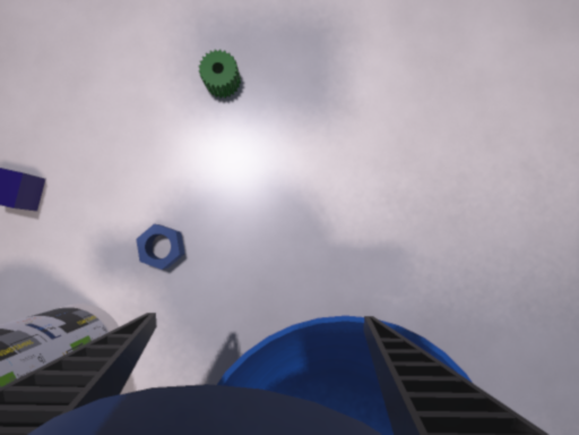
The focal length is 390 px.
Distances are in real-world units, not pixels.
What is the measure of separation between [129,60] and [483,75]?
9.66 inches

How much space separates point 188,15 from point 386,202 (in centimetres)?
18.9

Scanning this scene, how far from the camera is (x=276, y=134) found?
265 millimetres

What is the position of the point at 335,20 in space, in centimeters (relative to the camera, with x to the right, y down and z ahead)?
(3.2, -13.7, 27.0)

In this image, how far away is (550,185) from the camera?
26.4 centimetres

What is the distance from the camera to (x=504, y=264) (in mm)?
260

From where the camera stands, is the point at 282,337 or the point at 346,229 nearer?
the point at 282,337

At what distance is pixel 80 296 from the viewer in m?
0.257

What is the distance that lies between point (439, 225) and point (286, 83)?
0.143m

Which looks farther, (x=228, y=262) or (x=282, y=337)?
(x=228, y=262)

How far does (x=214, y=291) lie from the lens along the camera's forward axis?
0.845ft

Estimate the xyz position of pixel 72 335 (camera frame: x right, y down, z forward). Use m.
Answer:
(-0.116, 0.063, 0.207)

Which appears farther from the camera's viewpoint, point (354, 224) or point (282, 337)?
point (354, 224)

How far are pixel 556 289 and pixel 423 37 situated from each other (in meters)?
0.194

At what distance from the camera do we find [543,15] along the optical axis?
27.2cm

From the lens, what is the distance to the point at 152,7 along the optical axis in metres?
0.270

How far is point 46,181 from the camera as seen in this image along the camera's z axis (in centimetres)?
26.1
